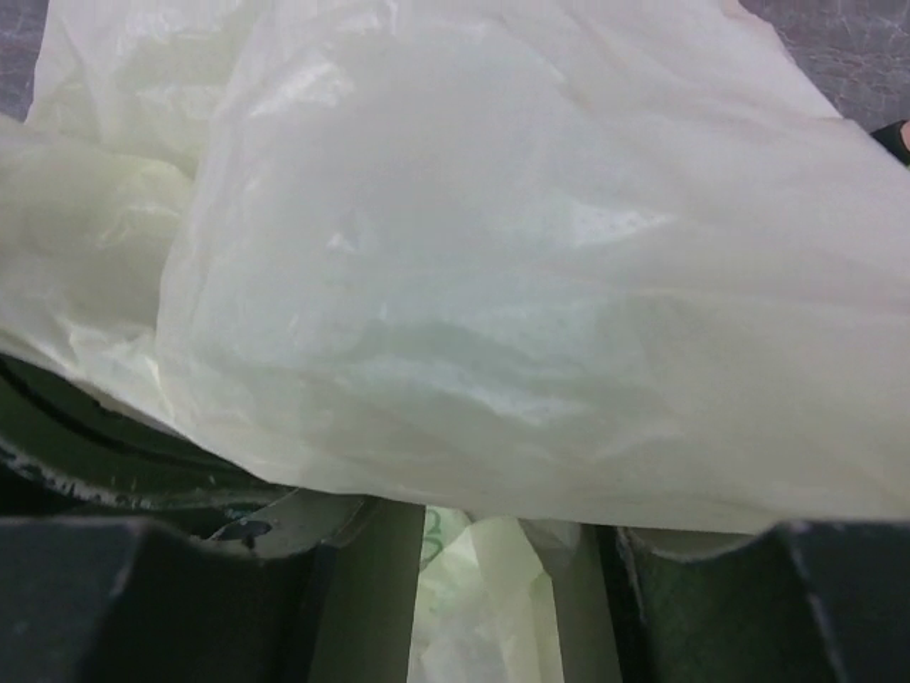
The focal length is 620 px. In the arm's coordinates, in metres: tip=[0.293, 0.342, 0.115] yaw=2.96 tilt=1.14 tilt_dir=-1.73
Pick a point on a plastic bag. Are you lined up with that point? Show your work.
Plastic bag: at (569, 288)
Where the gripper would land, going straight down: (484, 414)
Gap right in the image ≈ 0.017 m
Gap up in the image ≈ 0.008 m
Image right, in the arm's axes = (cos(yaw), sin(yaw)) = (cos(2.96), sin(2.96)) = (-0.984, 0.181)
Image up, in the arm's axes = (-sin(yaw), cos(yaw)) = (-0.181, -0.984)
Move = gap right * image right + gap up * image up = 0.017 * (-0.984, 0.181) + 0.008 * (-0.181, -0.984) = (-0.018, -0.005) m
New position = tip + move = (0.293, 0.342) + (-0.018, -0.005) = (0.275, 0.337) m
Length of the move = sqrt((-0.018)^2 + (-0.005)^2) = 0.019 m
Lined up (within 0.02 m)? 0.019 < 0.02, so yes
